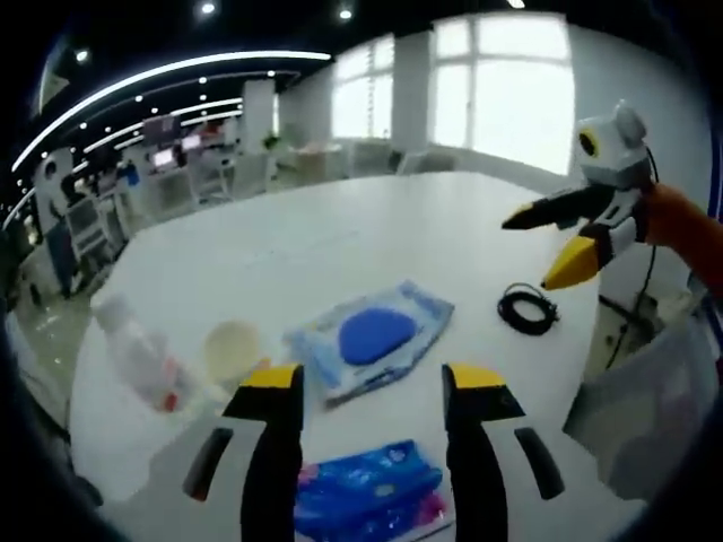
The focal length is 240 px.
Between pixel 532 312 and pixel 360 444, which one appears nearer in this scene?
pixel 360 444

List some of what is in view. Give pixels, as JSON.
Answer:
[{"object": "blue wipes pack", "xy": [368, 494]}]

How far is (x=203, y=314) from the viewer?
0.319 meters

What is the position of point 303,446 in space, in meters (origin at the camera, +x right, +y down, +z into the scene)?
(-0.065, 0.175, 0.176)

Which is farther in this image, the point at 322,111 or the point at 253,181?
the point at 322,111

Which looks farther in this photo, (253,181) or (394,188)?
(253,181)

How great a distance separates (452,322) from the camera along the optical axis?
13.17 inches

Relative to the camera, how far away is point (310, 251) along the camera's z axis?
0.514m

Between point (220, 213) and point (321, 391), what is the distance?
0.803 metres

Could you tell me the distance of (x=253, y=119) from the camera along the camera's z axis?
4.125m

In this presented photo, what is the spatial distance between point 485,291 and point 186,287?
576 mm

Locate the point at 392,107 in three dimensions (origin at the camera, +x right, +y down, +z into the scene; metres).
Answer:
(0.296, -2.168, 2.783)

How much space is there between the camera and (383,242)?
0.559 meters

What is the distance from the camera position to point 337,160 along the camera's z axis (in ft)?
9.803

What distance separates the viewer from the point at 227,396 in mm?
208

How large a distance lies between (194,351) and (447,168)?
8.979 ft

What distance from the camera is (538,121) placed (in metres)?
1.519

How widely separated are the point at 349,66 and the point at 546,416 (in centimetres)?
467.1
